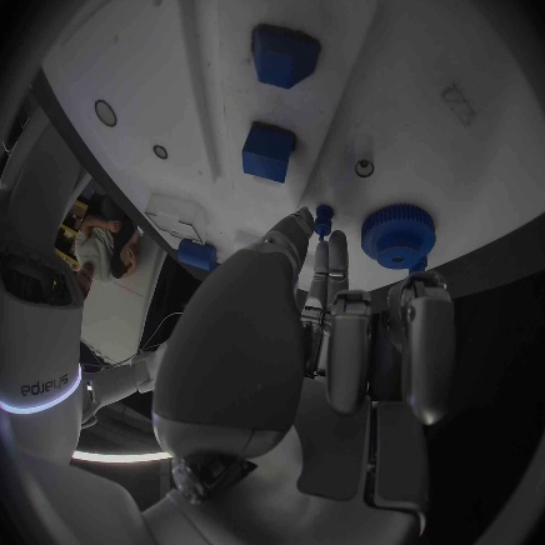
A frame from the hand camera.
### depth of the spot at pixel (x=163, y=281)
I'd say 59.6 inches.

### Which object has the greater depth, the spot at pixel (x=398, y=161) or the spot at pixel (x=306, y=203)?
Looks like the spot at pixel (x=306, y=203).

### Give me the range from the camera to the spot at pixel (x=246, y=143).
The depth is 2.8 inches.

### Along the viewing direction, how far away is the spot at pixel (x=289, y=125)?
That's 2.8 inches.

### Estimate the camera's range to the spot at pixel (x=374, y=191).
3.9 inches or so.

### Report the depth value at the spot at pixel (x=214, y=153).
Close to 4.1 inches.

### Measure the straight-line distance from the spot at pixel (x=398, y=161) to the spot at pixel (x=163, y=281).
It's about 72.9 inches.

